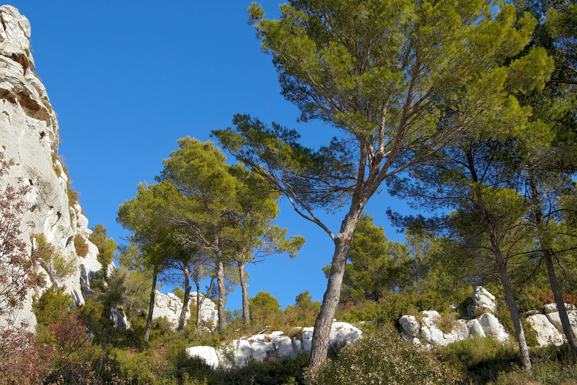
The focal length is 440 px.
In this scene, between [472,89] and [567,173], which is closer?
[472,89]

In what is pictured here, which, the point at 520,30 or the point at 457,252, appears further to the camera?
the point at 457,252

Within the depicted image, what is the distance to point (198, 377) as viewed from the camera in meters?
11.5

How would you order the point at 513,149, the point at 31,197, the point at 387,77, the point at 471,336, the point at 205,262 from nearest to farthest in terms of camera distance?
the point at 387,77 → the point at 513,149 → the point at 471,336 → the point at 31,197 → the point at 205,262

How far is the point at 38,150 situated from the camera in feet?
63.1

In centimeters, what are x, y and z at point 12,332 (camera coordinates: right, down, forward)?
(-425, 216, 653)

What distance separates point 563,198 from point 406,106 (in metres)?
5.43

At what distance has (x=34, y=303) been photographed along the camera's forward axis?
14.7m

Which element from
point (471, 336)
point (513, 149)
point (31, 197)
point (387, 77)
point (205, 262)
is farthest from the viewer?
point (205, 262)

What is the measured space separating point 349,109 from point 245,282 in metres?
11.6

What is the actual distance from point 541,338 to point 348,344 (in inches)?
377

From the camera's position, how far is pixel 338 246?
33.3 ft

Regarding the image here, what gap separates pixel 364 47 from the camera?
10.9m

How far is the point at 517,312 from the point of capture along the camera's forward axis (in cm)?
1167

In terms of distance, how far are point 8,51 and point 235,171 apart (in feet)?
57.1

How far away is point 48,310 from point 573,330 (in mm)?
16624

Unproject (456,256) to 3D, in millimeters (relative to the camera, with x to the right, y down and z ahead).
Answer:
(4837, 1857, 13304)

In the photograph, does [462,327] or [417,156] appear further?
[462,327]

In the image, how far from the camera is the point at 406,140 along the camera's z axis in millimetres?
11212

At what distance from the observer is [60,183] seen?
67.3 feet

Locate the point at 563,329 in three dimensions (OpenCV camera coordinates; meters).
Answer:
(6.63, 3.31, 11.26)

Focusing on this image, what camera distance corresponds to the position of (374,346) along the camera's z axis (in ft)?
22.5

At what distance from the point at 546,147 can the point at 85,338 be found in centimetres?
1425
